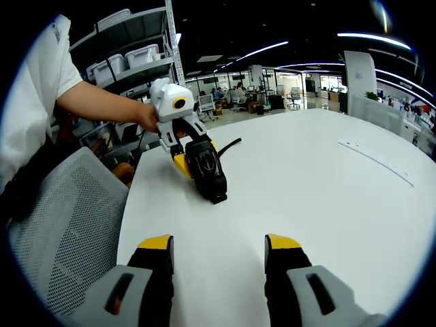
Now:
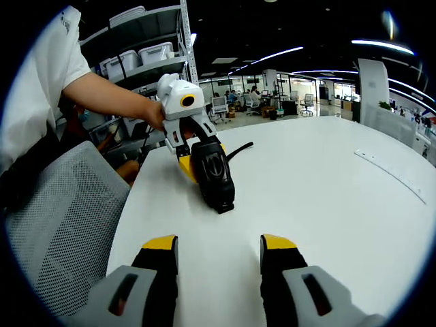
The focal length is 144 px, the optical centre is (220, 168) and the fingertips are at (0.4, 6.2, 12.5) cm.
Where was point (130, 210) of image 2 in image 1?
[131, 211]
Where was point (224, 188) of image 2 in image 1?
[217, 181]
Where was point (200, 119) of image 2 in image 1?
[191, 119]
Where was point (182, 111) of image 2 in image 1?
[175, 113]
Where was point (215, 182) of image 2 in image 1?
[209, 176]
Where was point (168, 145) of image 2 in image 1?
[163, 145]
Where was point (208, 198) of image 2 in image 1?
[203, 191]
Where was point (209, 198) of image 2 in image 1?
[204, 191]
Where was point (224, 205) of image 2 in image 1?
[218, 196]
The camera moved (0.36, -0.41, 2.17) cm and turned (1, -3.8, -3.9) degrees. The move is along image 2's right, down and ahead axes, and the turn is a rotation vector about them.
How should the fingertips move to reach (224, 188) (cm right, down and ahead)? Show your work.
Match in image 1: (217, 181)
Lens distortion: small
Corrected for the turn = (217, 181) rotated by (-1, 3.8, 3.9) degrees = (226, 184)
Shift in y = 184 − 188 = -4 px, too small to triangulate
Depth ≈ 18.8 cm
Right of the camera = (x − centre x) × depth ÷ focal length = (224 − 220) × 18.8 ÷ 144 = 0.5 cm
Down from the camera = (y − centre y) × depth ÷ focal length = (188 − 168) × 18.8 ÷ 144 = 2.6 cm
From the fingertips = (right, down, depth) − fingertips = (0.5, 2.6, 18.8) − (0.4, 6.2, 12.5) = (0.1, -3.6, 6.3) cm
Between the fingers? no
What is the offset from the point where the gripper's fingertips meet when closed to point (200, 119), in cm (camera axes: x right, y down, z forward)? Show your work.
Match in image 1: (191, 119)
Lens distortion: small
Corrected for the turn = (191, 119) rotated by (-1, 3.8, 3.9) degrees = (204, 121)
Shift in x = 204 − 200 = 4 px, too small to triangulate
Depth ≈ 27.8 cm
Right of the camera ≈ -4.0 cm
Down from the camera ≈ -9.8 cm
From the fingertips = (right, down, depth) − fingertips = (-4.0, -9.8, 27.8) − (0.4, 6.2, 12.5) = (-4.4, -16.0, 15.3) cm
Between the fingers? no
